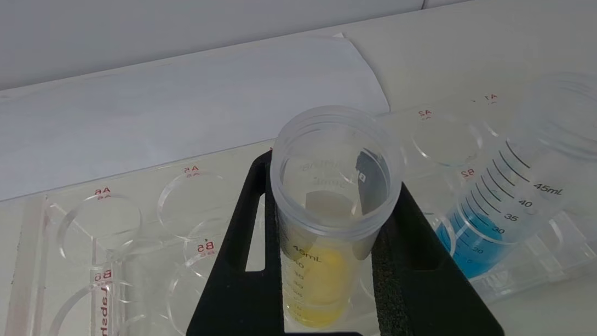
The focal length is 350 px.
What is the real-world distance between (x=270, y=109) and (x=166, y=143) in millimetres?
79

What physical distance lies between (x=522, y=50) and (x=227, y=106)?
0.858 ft

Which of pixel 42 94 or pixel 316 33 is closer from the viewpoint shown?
pixel 42 94

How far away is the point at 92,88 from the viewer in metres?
0.276

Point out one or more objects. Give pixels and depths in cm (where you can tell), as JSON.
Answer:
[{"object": "clear rack", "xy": [82, 265]}, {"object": "blue-filled tube", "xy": [498, 209], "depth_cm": 11.7}]

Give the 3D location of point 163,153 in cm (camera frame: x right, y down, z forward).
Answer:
(-9.3, -1.0, 24.2)

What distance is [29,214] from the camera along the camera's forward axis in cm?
21.5

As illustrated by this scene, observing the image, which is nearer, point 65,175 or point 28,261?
point 28,261

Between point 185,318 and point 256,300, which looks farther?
point 185,318

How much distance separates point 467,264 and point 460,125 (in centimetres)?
14.4

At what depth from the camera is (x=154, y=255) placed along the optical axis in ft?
0.654

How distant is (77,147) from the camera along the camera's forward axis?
0.244m

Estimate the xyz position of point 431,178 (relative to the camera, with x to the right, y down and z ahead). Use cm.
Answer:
(8.7, 0.7, 23.3)

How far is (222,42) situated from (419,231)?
0.277m

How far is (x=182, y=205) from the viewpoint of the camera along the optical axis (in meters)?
0.219

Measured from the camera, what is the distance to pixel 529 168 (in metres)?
0.102

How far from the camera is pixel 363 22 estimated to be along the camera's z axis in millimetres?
334

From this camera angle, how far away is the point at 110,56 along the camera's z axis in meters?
0.292
